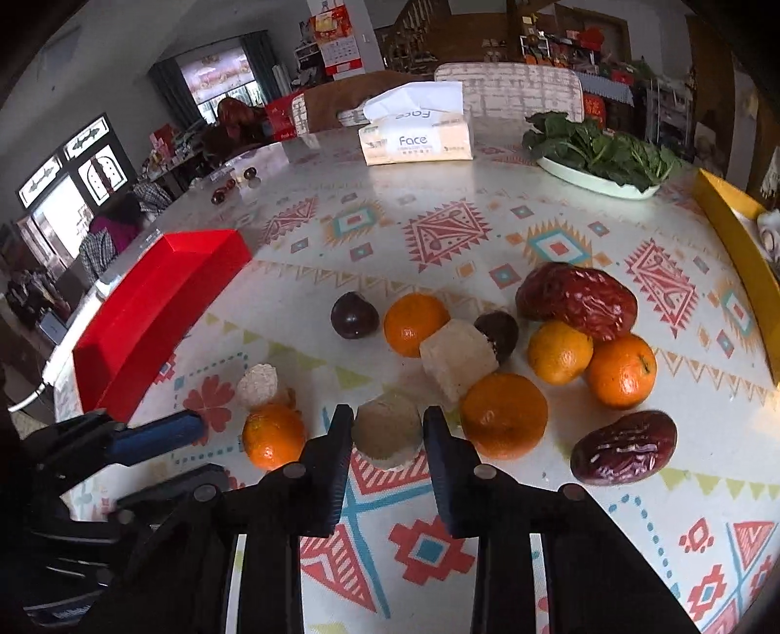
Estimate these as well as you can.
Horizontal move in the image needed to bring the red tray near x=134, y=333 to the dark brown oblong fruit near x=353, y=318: right.
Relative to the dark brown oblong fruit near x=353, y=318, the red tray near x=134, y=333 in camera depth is farther.
